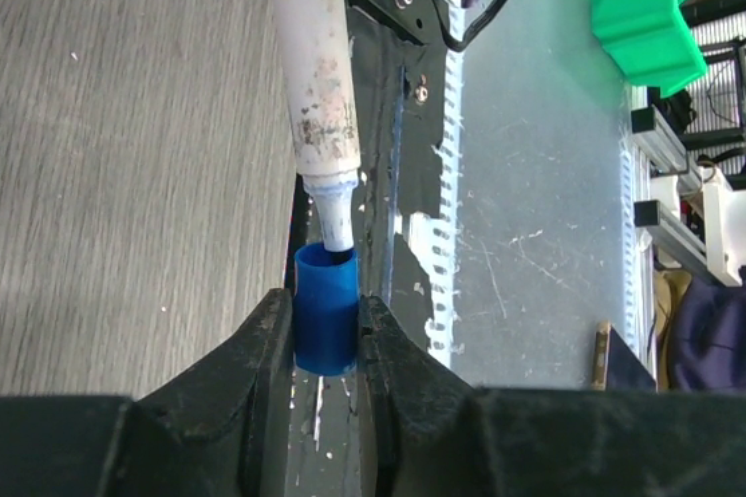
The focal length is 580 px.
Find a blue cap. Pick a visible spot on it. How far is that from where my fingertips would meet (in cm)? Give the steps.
Where the fingertips would meet: pixel (321, 302), depth ≈ 14.9 cm
Blue cap: pixel (324, 319), depth ≈ 13.5 cm
Ahead = object depth − fingertip depth = 13.5 − 14.9 = -1.4 cm
Right of the fingertips ≈ 0.1 cm
Down from the fingertips ≈ 0.2 cm
Straight-line distance = √(ahead² + right² + down²) = √((-1.4)² + 0.1² + 0.2²) = 1.4 cm
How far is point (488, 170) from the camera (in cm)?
40.2
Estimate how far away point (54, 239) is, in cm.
18.4
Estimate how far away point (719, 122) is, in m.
3.35
